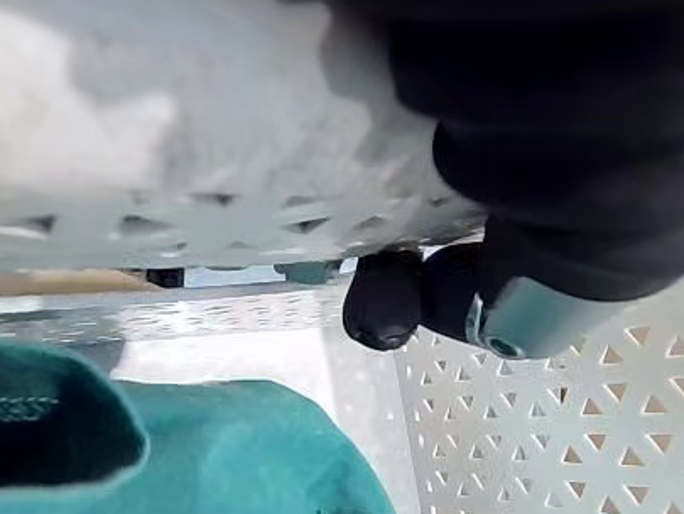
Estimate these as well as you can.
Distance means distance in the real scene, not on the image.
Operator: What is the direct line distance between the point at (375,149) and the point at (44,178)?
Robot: Somewhere around 4.7 cm.
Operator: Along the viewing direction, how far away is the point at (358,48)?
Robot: Approximately 6.5 cm.
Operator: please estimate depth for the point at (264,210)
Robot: Maybe 8.7 cm.
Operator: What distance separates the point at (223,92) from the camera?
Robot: It's 6.3 cm away.
